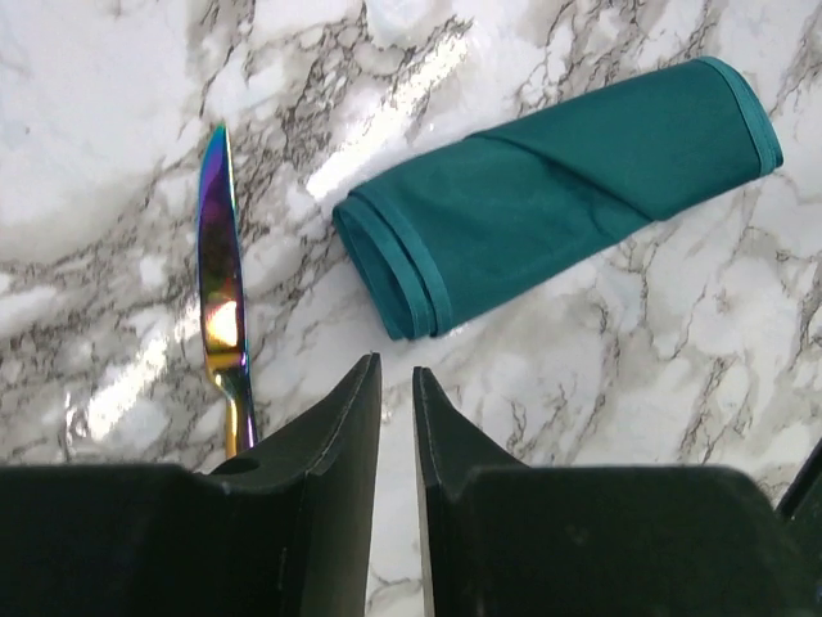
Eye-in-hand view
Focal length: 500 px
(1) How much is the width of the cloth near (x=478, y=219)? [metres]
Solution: 0.081m or so.
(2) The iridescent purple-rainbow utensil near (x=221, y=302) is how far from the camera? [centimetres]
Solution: It's roughly 23.1cm from the lens.
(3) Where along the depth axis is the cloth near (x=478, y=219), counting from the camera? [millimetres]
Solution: The cloth near (x=478, y=219) sits about 242mm away.
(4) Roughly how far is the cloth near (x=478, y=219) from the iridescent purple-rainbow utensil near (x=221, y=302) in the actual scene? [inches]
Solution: About 5.0in, straight-line.
